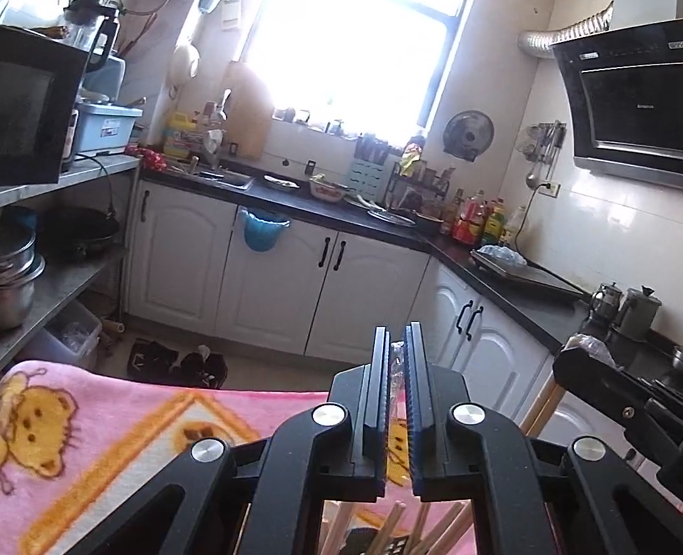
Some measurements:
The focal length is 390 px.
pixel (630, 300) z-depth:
0.99 metres.
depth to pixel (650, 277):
1.06 metres.
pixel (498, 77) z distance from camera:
1.91 metres.
